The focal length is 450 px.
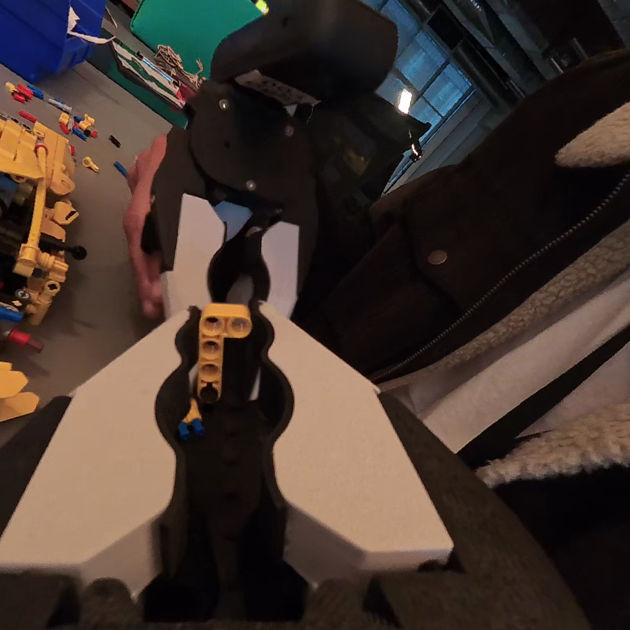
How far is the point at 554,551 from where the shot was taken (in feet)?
0.777

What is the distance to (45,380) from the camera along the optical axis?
0.199 meters

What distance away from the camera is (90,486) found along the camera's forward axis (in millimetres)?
66

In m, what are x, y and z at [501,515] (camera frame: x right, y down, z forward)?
(0.028, 0.032, 0.075)

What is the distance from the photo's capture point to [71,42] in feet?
1.678

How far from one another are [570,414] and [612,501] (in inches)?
2.54

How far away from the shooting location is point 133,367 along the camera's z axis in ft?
0.314

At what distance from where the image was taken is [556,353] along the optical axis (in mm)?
325

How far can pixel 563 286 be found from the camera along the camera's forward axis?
31.7cm

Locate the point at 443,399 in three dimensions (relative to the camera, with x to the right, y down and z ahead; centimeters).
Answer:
(9.3, 6.7, 36.4)

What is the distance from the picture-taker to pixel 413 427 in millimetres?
91

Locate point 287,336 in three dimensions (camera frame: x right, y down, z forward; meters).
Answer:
(-0.008, 0.006, 0.115)

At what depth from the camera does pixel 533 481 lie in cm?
25.3

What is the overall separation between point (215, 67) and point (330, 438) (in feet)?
0.760
